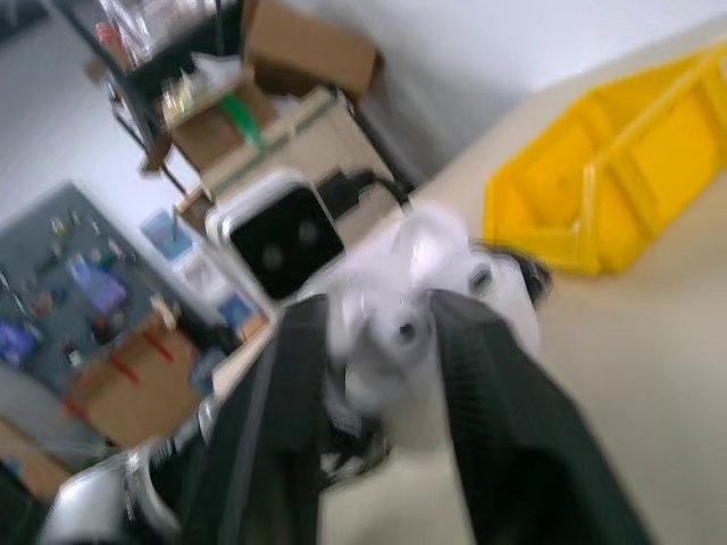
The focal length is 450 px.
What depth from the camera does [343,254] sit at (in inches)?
7.71

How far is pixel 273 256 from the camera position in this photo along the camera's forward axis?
0.183 m

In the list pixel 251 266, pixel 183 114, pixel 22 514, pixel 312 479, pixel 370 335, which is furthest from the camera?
pixel 183 114

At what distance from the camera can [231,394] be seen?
0.070m

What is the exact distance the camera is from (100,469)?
280 millimetres

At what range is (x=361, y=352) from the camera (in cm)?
10.0

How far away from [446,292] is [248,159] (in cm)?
93.2

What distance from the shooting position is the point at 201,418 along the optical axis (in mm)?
267

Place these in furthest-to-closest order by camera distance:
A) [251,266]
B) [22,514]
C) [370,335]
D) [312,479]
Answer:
1. [22,514]
2. [251,266]
3. [370,335]
4. [312,479]

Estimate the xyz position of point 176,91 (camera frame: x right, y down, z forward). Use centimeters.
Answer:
(-38.8, -38.7, 95.4)

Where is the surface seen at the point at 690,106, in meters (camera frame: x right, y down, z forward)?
(0.210, -0.105, 0.280)

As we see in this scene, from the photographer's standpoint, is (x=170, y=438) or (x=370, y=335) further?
(x=170, y=438)

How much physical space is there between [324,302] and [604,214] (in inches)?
9.44

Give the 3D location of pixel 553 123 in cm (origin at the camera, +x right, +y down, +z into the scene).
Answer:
(16.9, -12.8, 38.4)

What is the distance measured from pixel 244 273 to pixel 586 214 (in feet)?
0.673

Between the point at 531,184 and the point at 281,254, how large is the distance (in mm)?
270

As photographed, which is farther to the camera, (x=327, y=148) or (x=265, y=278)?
(x=327, y=148)

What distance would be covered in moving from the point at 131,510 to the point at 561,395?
0.272 meters

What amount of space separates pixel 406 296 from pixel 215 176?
36.00 inches

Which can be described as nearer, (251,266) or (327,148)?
(251,266)

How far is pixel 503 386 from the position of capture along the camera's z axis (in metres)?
0.065

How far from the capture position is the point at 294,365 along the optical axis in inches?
2.80

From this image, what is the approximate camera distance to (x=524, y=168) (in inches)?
14.72
